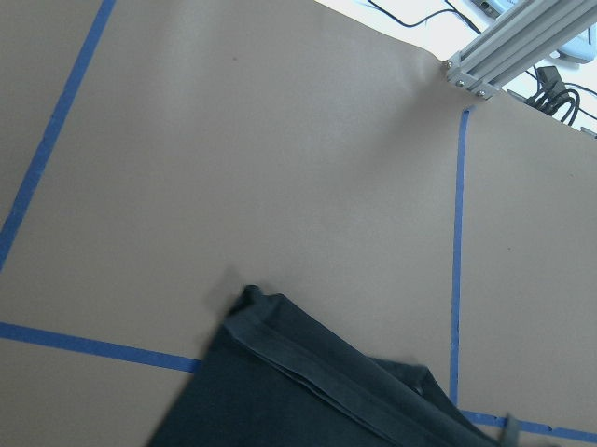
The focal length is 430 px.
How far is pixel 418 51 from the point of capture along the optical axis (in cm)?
52.1

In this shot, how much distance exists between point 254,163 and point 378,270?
0.156 metres

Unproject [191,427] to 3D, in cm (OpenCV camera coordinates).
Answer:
(-7.9, 14.8, 31.8)

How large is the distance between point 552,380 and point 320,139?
0.356 m

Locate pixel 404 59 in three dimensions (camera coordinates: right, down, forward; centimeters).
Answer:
(12.4, -19.7, 51.1)

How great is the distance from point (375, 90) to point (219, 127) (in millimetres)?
188

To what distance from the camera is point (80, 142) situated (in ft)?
1.135

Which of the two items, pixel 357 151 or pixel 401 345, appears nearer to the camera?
pixel 401 345

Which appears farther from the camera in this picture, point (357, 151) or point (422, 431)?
point (357, 151)

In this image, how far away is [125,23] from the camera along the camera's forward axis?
0.389 meters

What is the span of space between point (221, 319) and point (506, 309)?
30.8cm

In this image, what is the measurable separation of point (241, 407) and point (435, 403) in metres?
0.185

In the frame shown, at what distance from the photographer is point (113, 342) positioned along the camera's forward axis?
0.316 meters

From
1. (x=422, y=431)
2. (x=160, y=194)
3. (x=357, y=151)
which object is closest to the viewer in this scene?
(x=160, y=194)

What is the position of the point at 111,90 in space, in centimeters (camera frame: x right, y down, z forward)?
(-15.9, -11.5, 36.7)

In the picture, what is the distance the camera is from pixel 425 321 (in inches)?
16.65

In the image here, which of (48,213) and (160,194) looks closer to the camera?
(48,213)

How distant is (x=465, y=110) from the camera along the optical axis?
1.725 feet

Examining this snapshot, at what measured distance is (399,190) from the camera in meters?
0.454

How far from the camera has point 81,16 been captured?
375mm

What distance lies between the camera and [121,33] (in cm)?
38.5

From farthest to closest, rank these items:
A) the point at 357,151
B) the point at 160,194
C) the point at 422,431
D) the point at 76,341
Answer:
the point at 357,151 → the point at 422,431 → the point at 160,194 → the point at 76,341

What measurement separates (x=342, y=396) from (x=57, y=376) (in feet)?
0.722
